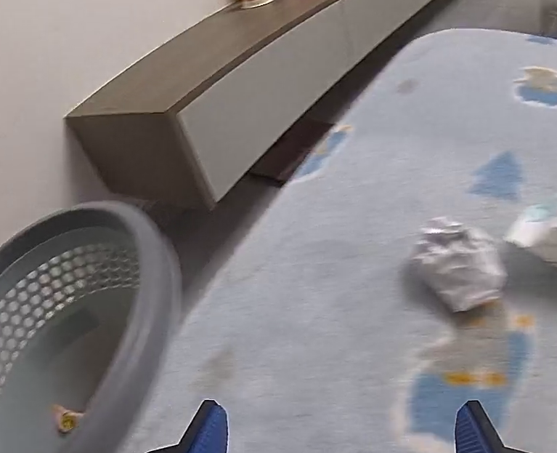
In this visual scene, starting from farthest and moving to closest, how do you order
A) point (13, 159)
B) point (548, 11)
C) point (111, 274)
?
1. point (548, 11)
2. point (13, 159)
3. point (111, 274)

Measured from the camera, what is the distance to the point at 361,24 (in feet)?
3.395

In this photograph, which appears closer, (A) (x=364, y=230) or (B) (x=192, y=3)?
(A) (x=364, y=230)

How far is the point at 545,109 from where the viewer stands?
319 mm

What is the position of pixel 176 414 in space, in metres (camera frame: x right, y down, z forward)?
(-0.054, 0.092, 0.209)

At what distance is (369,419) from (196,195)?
0.613m

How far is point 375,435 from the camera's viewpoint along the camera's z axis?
6.86 inches

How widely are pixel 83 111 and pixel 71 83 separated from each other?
0.259ft

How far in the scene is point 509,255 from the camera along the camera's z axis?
0.731 feet

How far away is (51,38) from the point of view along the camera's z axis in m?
0.733

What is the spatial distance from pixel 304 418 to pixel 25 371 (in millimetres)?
338

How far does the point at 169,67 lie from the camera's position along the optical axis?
0.795m

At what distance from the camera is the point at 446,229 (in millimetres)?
218

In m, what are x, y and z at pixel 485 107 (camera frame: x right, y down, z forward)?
(0.167, -0.106, 0.337)

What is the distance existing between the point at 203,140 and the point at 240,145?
0.094 meters

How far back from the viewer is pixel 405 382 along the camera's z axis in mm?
188

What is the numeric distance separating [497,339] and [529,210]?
2.95 inches

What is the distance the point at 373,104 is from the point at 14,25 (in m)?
0.700

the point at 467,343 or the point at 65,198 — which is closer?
the point at 467,343

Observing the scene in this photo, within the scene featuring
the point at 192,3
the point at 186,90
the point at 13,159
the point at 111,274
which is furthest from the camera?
the point at 192,3

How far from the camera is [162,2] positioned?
91.9cm

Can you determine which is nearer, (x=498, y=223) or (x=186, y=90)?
(x=498, y=223)

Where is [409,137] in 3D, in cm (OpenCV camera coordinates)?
(9.7, -7.0, 32.6)
